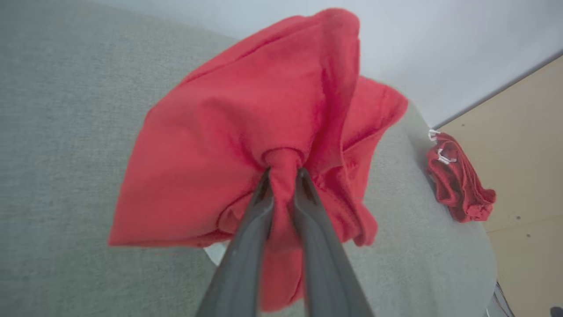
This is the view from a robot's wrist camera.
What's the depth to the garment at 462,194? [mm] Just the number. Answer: 327
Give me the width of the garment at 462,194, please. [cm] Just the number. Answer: 6.9
